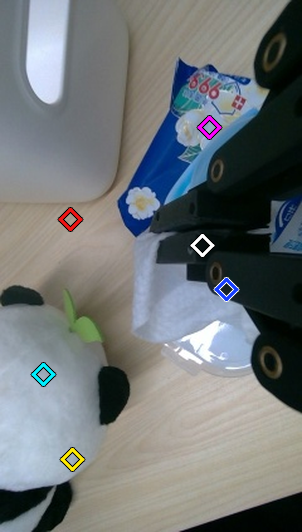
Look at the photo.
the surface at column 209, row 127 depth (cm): 15.4
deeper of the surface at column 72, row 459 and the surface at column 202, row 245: surface at column 72, row 459
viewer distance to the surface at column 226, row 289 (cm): 6.6
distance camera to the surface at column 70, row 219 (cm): 27.4
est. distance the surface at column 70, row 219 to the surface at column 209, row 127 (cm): 16.9
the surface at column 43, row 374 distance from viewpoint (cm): 16.8
